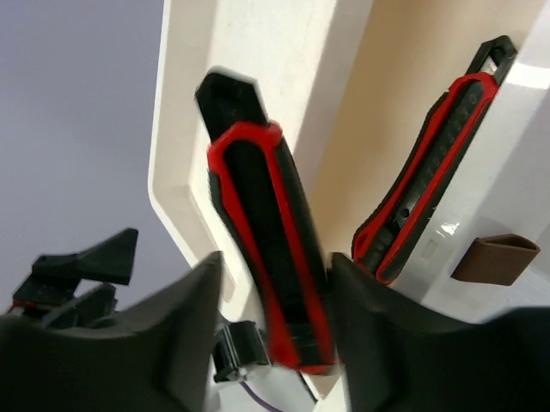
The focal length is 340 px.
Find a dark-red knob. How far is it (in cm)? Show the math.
Pixel: (494, 257)
Opposite edges: (493, 284), (498, 235)
Apparent size = √((498 − 493)² + (284 − 235)²) = 49 px
True size ≈ 2.1 cm
Distance = focal length × true size ÷ apparent size = 340 × 2.1 ÷ 49 = 14.6 cm
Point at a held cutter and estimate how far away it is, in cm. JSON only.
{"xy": [271, 257], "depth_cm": 12.4}
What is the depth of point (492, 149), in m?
0.12
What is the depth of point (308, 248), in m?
0.12
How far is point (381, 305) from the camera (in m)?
0.09
